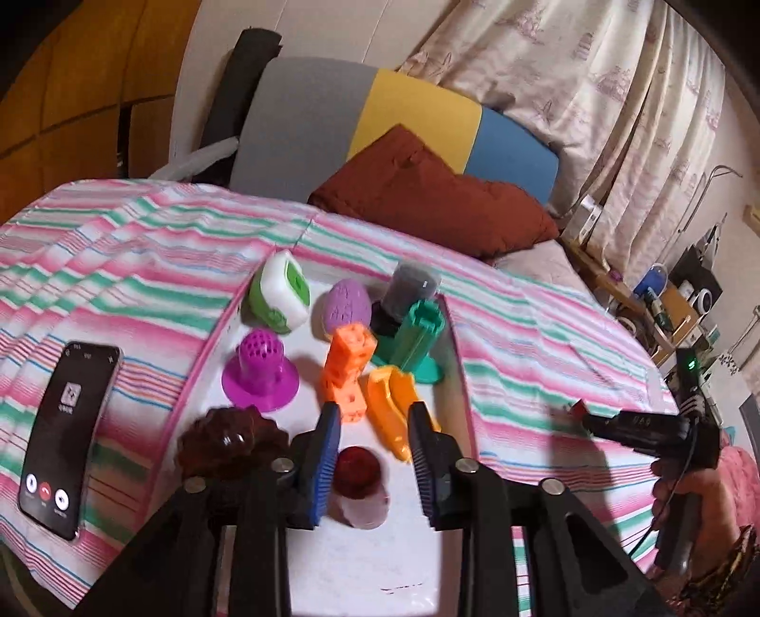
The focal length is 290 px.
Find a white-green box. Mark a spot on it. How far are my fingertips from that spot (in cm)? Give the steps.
Where the fingertips would meet: pixel (373, 407), depth ≈ 13.1 cm
White-green box: pixel (280, 297), depth ≈ 20.1 cm
Forward = object depth - fingertip depth = 20.1 - 13.1 = 7.0 cm
Right of the fingertips ≈ -6.7 cm
Down from the fingertips ≈ -5.9 cm
Straight-line distance = sqrt(forward^2 + right^2 + down^2) = sqrt(7.0^2 + (-6.7)^2 + (-5.9)^2) = 11.3 cm
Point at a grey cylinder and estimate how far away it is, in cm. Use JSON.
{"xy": [408, 287], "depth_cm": 24.3}
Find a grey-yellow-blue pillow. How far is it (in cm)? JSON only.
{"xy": [380, 114], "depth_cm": 71.7}
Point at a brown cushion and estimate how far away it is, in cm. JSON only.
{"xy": [427, 195], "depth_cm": 49.5}
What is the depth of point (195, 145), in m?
0.932
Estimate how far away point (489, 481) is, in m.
0.068
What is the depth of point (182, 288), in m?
0.230
